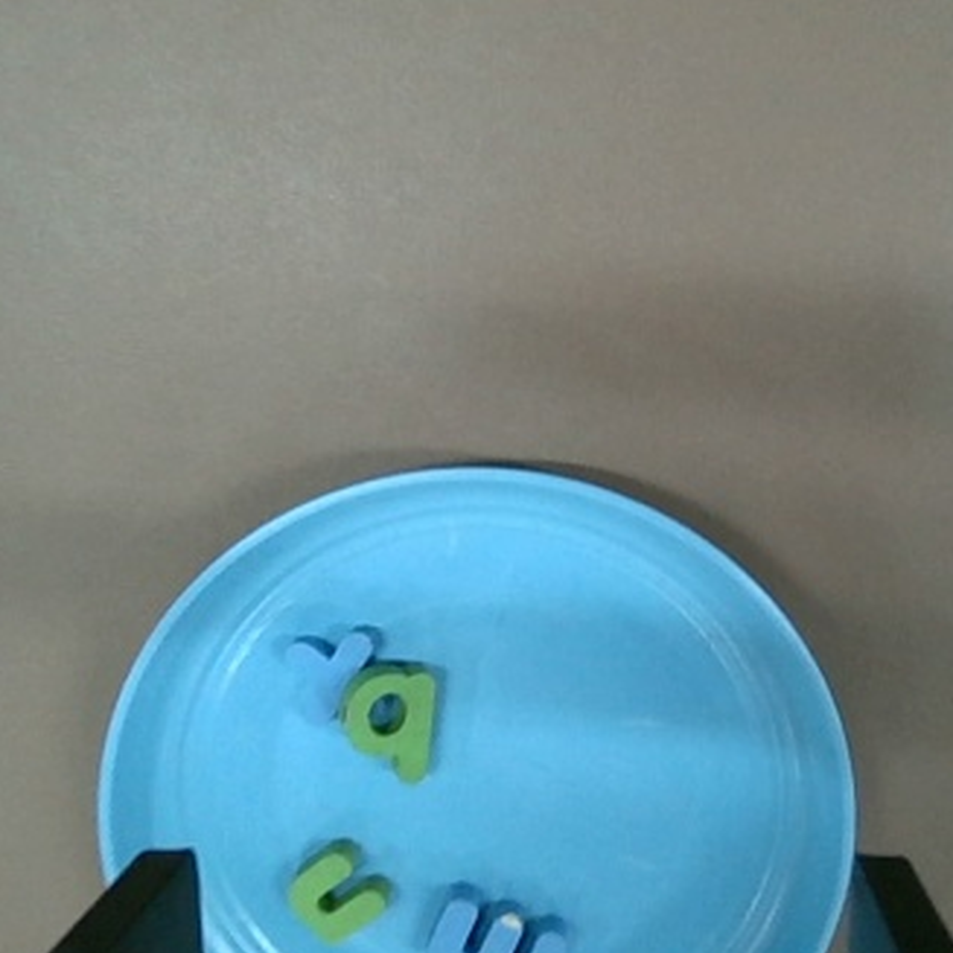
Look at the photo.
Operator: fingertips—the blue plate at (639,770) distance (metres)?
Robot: 0.160
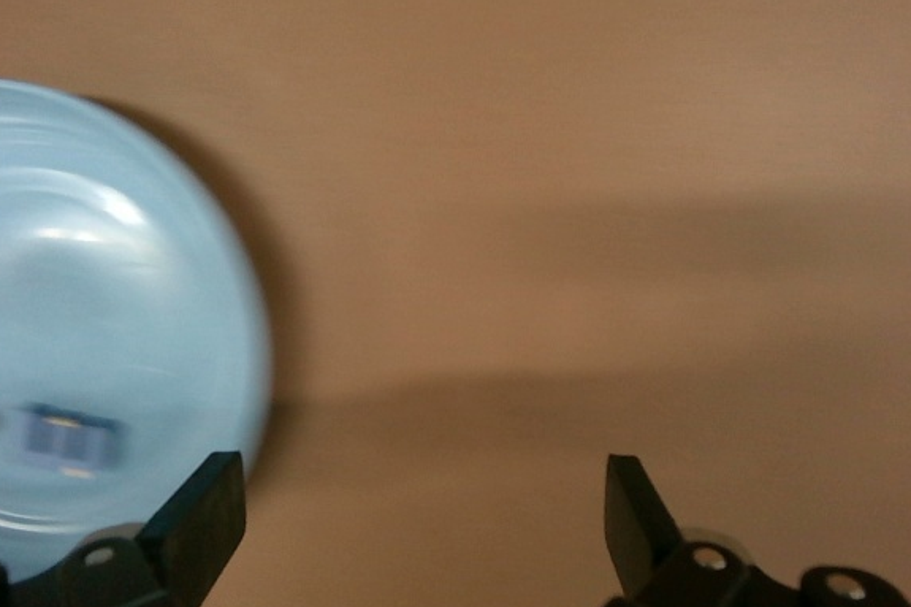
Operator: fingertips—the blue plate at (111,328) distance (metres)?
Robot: 0.158
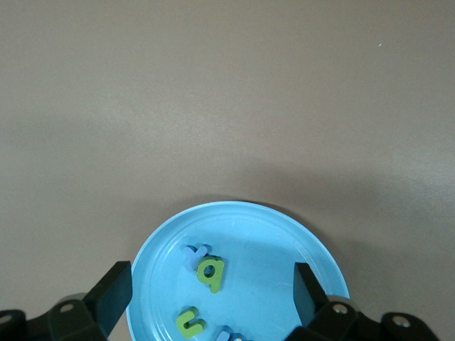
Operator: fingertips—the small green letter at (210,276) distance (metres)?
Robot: 0.094
